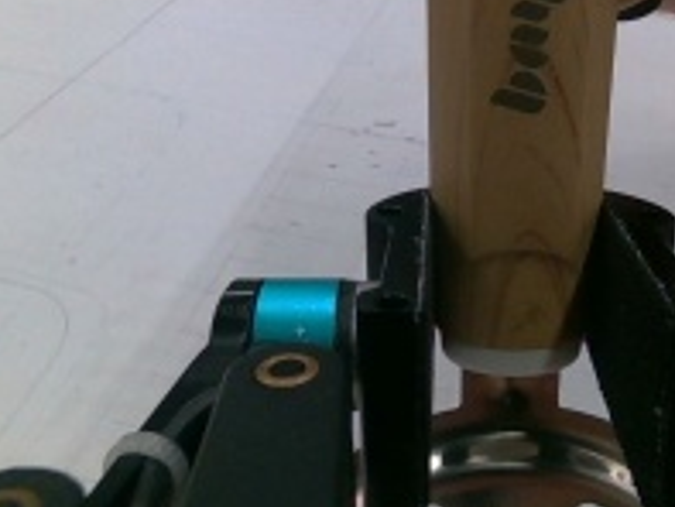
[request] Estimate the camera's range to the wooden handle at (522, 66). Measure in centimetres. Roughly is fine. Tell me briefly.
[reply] The distance between the lens and the wooden handle at (522, 66) is 8 cm.
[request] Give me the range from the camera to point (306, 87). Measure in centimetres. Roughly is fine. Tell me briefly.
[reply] Point (306, 87) sits 39 cm from the camera.
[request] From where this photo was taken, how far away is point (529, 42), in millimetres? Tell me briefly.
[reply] Relative to the camera, point (529, 42) sits at a depth of 74 mm.
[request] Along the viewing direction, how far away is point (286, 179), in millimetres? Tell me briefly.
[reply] Point (286, 179) is at a depth of 334 mm.
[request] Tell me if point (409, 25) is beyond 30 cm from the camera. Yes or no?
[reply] Yes
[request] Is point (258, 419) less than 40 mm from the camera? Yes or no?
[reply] No
